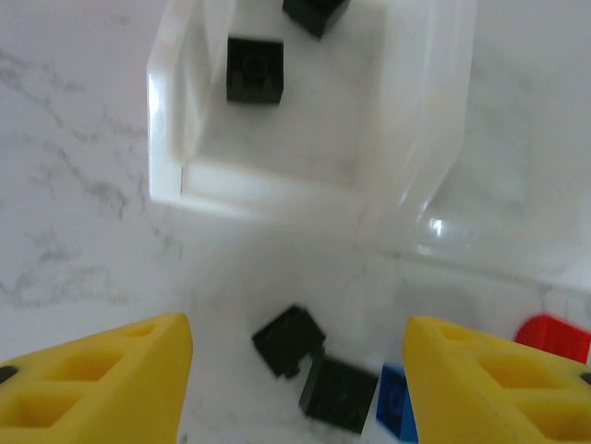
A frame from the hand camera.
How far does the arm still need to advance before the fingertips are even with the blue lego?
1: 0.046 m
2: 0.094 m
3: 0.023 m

1

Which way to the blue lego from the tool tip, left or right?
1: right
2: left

1

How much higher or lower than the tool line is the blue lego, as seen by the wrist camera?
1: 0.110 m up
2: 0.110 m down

2

